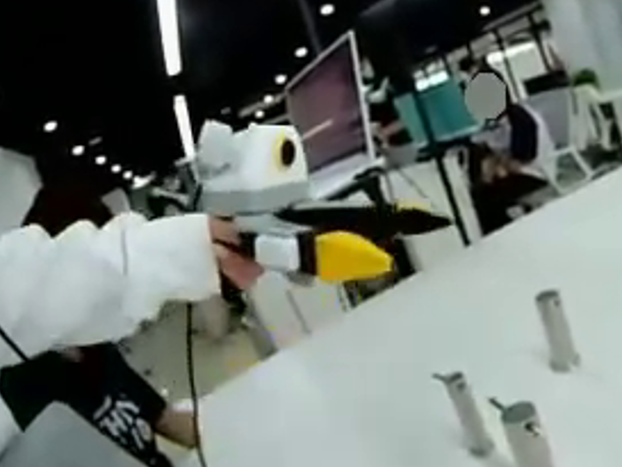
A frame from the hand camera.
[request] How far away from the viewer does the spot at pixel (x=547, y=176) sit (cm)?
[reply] 237.0 centimetres
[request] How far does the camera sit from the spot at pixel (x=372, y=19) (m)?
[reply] 2.072 metres
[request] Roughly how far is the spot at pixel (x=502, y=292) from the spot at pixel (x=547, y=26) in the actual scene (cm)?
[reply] 600.9 centimetres
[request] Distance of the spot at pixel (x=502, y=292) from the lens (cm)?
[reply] 52.7 centimetres
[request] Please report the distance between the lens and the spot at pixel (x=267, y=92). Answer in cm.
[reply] 528.3 centimetres
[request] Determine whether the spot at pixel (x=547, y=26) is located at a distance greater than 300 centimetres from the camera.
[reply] yes
